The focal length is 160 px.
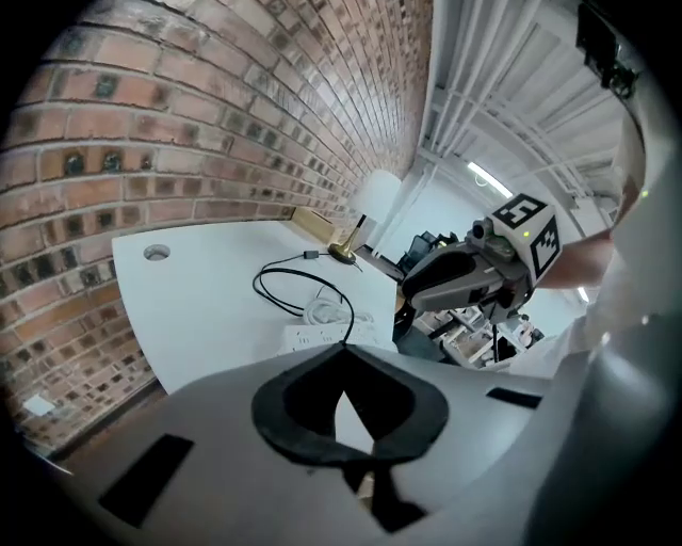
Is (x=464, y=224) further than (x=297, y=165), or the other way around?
(x=464, y=224)

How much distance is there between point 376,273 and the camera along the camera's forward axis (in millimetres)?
742

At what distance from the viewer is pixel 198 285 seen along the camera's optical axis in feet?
0.77

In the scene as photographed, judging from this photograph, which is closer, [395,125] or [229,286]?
[229,286]

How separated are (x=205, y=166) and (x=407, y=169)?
351.3 centimetres

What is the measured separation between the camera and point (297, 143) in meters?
0.48

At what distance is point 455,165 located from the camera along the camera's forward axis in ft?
7.55

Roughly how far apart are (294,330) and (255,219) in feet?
1.60

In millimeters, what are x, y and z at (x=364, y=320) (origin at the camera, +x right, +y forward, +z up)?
(58, 375, -129)

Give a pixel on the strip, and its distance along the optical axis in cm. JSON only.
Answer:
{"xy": [318, 337], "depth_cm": 25.3}

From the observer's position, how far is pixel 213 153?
0.906 ft

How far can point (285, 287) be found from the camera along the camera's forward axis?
357 mm

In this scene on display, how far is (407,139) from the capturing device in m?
1.53

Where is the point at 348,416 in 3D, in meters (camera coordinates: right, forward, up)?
(0.012, 0.186, -0.219)

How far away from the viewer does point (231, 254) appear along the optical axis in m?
0.35

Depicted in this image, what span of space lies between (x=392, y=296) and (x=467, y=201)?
3.73 m

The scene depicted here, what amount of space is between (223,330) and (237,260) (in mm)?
189

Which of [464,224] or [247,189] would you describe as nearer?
[247,189]
